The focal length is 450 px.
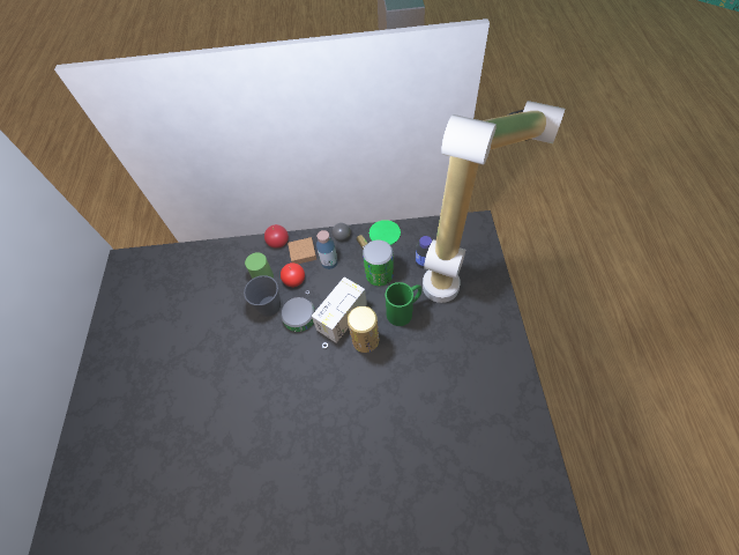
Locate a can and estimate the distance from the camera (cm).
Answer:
(364, 328), 97.9 cm

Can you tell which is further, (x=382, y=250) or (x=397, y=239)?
(x=397, y=239)

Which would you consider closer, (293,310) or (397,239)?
(293,310)

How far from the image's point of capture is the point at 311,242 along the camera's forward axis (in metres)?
1.23

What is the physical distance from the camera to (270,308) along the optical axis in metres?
1.10

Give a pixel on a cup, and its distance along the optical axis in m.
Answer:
(263,294), 1.161 m

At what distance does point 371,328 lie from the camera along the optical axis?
0.98 meters

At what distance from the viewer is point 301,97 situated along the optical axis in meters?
1.29

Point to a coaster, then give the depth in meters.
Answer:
(385, 231), 1.260 meters

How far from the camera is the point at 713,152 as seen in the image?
91.33 inches

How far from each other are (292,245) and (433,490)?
2.296 feet

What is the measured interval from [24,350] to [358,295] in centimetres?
71.9

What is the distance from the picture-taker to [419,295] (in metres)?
1.11

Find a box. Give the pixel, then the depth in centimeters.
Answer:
(301, 251), 122.0 centimeters

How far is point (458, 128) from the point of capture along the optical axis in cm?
77.4

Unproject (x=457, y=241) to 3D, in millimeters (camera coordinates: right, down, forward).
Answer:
(191, -79, 969)

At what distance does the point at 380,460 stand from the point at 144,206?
2004 mm

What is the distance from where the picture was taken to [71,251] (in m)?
1.12

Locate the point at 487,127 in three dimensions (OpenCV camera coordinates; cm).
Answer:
(20.2, -25.6, 76.7)

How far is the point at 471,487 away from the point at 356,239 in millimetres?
679

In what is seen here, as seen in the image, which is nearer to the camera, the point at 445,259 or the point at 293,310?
the point at 445,259
